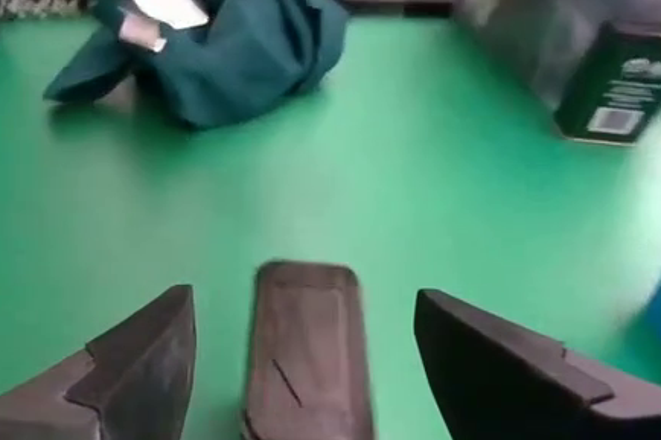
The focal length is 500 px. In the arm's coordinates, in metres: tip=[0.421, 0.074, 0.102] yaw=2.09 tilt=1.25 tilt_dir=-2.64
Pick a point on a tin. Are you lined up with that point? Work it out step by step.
Tin: at (302, 357)
Where the gripper would land, going straight down: (303, 364)
Gap right in the image ~ -0.001 m
Gap up in the image ~ 0.003 m
Image right, in the arm's axes = (cos(yaw), sin(yaw)) = (cos(2.09), sin(2.09)) = (-0.496, 0.868)
Image up, in the arm's axes = (-sin(yaw), cos(yaw)) = (-0.868, -0.496)
Move = gap right * image right + gap up * image up = -0.001 * (-0.496, 0.868) + 0.003 * (-0.868, -0.496) = (-0.002, -0.002) m
New position = tip + move = (0.421, 0.074) + (-0.002, -0.002) = (0.419, 0.072) m
Distance to move = sqrt((-0.002)**2 + (-0.002)**2) = 0.003 m
Lined up (within 0.02 m)? 0.003 < 0.02, so yes
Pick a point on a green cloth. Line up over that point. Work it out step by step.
Green cloth: at (212, 22)
Where the gripper would land, going straight down: (303, 364)
Gap right in the image ~ -0.049 m
Gap up in the image ~ 0.315 m
Image right, in the arm's axes = (cos(yaw), sin(yaw)) = (cos(2.09), sin(2.09)) = (-0.496, 0.868)
Image up, in the arm's axes = (-sin(yaw), cos(yaw)) = (-0.868, -0.496)
Move = gap right * image right + gap up * image up = -0.049 * (-0.496, 0.868) + 0.315 * (-0.868, -0.496) = (-0.249, -0.199) m
New position = tip + move = (0.421, 0.074) + (-0.249, -0.199) = (0.172, -0.125) m
Distance to move = sqrt((-0.249)**2 + (-0.199)**2) = 0.319 m
Lined up to begin with (within 0.02 m)? 0.319 >= 0.02, so no
